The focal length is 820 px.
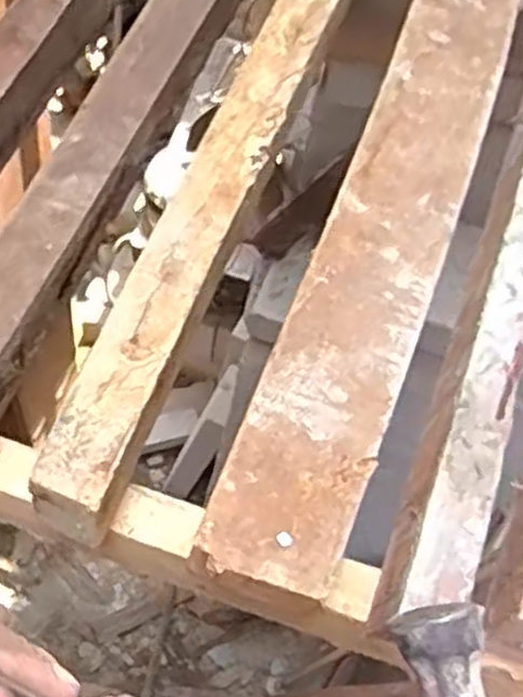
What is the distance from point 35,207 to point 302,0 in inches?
10.70

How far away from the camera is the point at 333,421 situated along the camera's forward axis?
46.9cm

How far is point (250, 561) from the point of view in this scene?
1.362 ft

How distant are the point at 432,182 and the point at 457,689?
0.379 meters

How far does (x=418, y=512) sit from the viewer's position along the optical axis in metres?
0.458

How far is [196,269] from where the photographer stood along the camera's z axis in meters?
0.488

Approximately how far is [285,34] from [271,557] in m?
0.383

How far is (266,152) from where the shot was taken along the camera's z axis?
564 mm

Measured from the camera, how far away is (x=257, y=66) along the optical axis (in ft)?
1.960

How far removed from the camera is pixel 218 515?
16.79 inches

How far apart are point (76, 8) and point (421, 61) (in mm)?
252

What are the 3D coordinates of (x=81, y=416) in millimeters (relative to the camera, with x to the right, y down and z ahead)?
(-97, 37, 426)

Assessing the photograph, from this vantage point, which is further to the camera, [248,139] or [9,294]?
[248,139]

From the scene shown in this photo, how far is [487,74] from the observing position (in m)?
0.641

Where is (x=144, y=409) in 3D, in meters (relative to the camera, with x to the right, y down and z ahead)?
(-0.065, 0.034, 0.437)

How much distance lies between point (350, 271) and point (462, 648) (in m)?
0.294

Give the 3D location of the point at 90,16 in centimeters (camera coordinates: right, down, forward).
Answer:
(-13.6, -25.4, 65.6)

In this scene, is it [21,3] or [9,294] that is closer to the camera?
[9,294]

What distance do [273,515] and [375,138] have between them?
287 millimetres

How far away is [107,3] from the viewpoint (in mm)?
674
